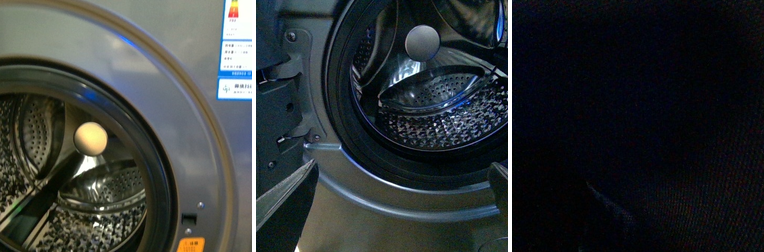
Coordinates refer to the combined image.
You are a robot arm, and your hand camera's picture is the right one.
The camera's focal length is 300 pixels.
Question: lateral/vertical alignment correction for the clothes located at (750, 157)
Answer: 0.7cm right, 3.4cm up

